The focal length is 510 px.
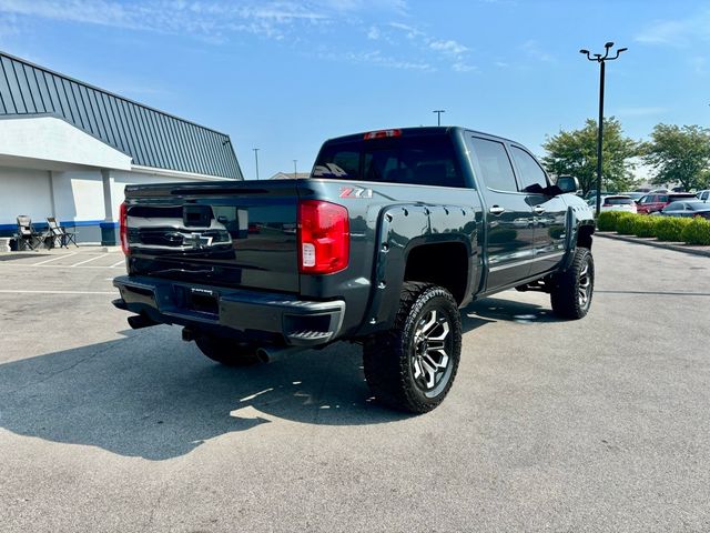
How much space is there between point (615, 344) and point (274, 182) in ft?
13.7

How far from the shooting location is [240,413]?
3635 millimetres

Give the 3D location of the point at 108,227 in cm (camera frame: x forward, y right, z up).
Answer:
(1711, -830, 132)

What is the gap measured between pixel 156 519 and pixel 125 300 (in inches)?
69.6

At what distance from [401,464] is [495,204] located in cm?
239

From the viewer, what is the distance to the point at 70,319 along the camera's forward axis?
21.6ft

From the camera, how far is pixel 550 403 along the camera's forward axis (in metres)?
3.77

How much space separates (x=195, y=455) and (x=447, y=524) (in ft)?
5.00

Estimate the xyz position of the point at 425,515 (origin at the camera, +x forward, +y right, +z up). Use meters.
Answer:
(2.44, 0.34, -1.19)

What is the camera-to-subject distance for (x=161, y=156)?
73.5 ft

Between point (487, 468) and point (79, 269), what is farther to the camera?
point (79, 269)

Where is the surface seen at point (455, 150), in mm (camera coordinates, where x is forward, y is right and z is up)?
(4285, 846, 976)

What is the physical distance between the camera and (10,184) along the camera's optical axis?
52.9ft

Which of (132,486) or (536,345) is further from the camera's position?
(536,345)

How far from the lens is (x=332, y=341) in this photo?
303 centimetres

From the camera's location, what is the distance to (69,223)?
18125 mm

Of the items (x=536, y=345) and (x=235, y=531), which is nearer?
(x=235, y=531)

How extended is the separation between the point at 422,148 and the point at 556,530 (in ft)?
10.3

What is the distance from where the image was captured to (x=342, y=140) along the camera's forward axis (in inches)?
199

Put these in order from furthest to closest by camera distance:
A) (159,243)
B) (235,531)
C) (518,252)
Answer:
(518,252) → (159,243) → (235,531)

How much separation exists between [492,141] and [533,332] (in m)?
2.28

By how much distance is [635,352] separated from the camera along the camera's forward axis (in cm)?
504

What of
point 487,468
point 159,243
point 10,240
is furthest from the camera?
point 10,240
